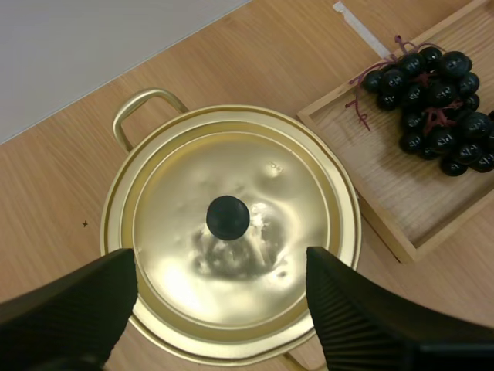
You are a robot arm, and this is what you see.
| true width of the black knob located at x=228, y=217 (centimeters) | 2.6 |
